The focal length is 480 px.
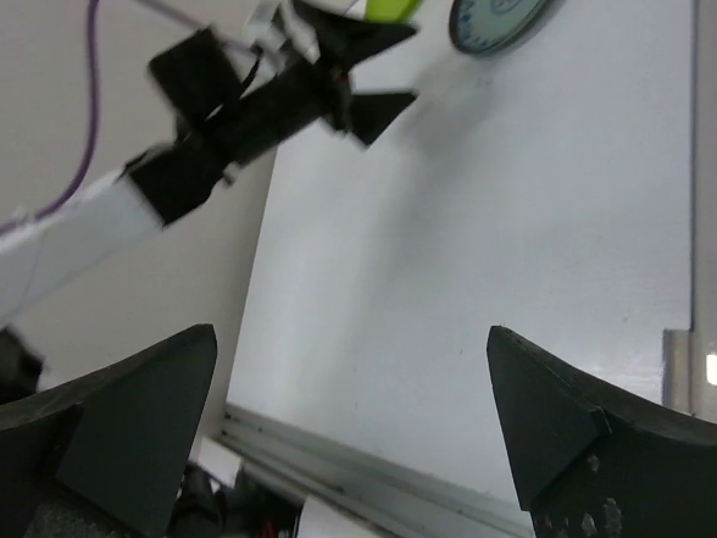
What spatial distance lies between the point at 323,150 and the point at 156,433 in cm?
69.0

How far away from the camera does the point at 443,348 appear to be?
1.433 ft

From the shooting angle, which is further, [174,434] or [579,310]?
[579,310]

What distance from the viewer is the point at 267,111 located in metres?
0.43

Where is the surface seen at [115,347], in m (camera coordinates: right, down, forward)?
(-0.413, 0.132, 0.813)

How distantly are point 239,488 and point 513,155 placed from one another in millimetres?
521

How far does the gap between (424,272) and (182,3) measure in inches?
29.58

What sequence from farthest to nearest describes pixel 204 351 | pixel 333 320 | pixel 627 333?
pixel 333 320, pixel 627 333, pixel 204 351

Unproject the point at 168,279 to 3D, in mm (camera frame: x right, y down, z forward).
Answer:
(-344, 20, 873)

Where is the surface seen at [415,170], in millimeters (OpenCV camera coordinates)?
(64, -112, 541)

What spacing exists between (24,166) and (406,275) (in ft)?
2.20

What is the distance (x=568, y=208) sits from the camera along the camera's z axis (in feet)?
1.18

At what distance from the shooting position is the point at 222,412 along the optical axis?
0.88 m

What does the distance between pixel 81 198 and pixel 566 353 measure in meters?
0.41

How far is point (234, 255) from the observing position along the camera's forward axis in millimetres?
943

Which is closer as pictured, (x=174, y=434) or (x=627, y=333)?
(x=174, y=434)

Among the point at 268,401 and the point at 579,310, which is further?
the point at 268,401

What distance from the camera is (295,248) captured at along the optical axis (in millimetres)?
758

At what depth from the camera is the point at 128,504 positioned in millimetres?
97

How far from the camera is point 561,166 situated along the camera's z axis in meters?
0.38

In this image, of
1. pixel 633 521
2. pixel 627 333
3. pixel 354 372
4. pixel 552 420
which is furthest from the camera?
pixel 354 372

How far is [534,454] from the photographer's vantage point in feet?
0.35

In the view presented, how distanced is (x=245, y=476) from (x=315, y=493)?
17.8 centimetres
